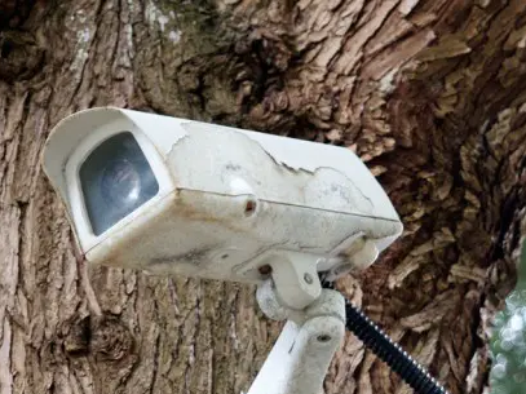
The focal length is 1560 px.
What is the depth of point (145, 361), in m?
1.42
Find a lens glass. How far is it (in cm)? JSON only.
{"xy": [115, 181], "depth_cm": 119.5}
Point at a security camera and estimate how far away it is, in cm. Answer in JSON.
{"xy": [233, 240], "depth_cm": 119.3}
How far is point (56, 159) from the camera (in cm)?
122.6
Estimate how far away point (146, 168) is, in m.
1.16
